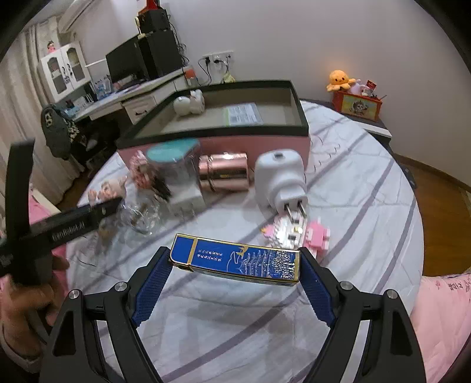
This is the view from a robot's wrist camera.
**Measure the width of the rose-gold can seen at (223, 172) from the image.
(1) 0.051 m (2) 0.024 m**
(1) 0.051 m

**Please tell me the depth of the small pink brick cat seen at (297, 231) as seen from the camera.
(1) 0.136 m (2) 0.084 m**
(1) 0.136 m

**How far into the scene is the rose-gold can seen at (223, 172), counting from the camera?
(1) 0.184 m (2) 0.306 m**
(1) 0.184 m

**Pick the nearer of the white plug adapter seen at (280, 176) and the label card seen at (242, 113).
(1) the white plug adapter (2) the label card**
(1) the white plug adapter

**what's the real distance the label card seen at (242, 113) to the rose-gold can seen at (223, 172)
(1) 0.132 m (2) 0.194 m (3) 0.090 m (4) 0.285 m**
(1) 0.132 m

